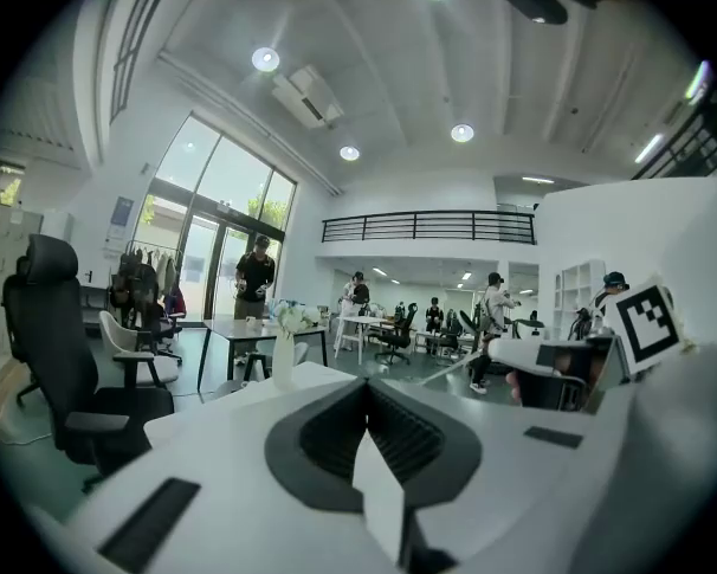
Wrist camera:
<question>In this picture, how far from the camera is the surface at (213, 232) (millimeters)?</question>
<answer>3192 millimeters.</answer>
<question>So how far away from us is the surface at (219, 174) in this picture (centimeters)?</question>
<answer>302.3 centimeters.</answer>
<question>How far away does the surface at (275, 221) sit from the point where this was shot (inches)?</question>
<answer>178.3 inches.</answer>
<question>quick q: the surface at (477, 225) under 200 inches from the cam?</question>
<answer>Yep.</answer>
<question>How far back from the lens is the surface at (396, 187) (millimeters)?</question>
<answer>4803 millimeters.</answer>
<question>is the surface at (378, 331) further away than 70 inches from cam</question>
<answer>Yep.</answer>
